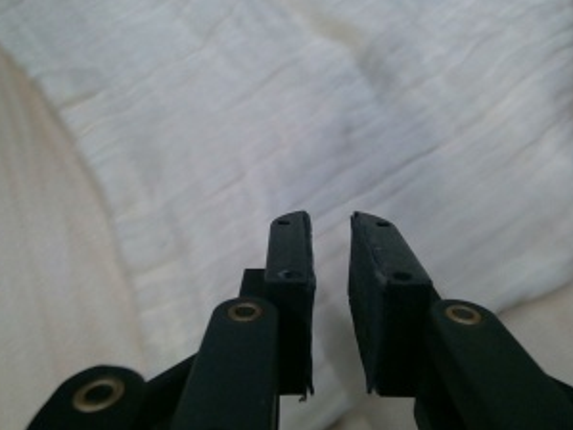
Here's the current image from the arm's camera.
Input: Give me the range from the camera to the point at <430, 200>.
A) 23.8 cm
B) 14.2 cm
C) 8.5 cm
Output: B
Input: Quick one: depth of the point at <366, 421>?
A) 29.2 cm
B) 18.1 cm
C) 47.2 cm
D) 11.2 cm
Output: D
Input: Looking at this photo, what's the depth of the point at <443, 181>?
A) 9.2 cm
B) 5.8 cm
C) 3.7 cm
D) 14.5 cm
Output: D
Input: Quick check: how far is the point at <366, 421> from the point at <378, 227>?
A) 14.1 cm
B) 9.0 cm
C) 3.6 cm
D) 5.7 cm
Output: D
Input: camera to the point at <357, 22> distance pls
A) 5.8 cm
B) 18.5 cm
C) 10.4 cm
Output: B
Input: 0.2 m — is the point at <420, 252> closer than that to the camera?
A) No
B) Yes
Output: B
